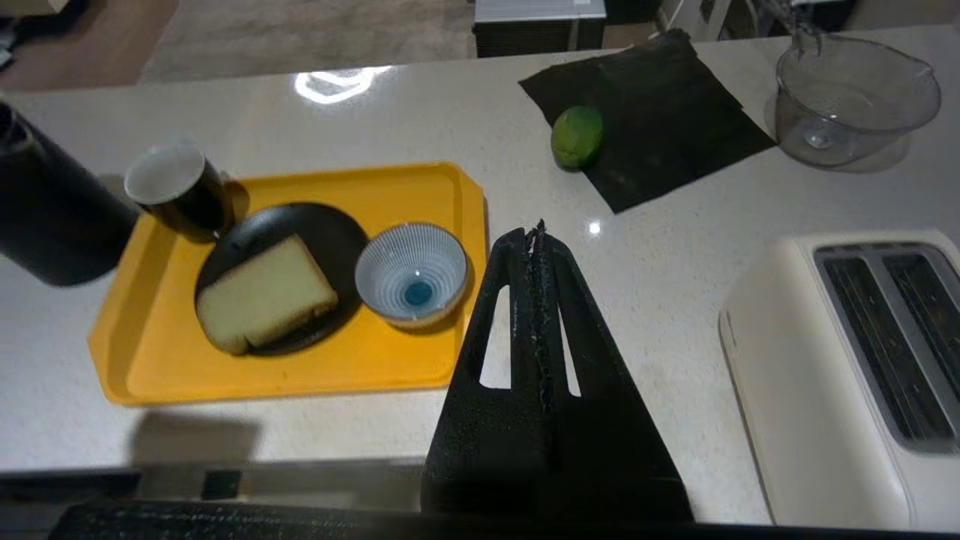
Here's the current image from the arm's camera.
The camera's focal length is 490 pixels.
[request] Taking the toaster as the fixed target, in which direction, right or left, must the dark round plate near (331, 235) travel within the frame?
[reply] right
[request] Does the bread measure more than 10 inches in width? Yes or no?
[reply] no
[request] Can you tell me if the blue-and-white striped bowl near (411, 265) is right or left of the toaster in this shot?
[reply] left
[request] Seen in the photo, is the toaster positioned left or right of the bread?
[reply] right
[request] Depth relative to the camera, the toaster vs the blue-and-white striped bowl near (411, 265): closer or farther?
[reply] closer
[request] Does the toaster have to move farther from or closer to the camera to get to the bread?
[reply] farther
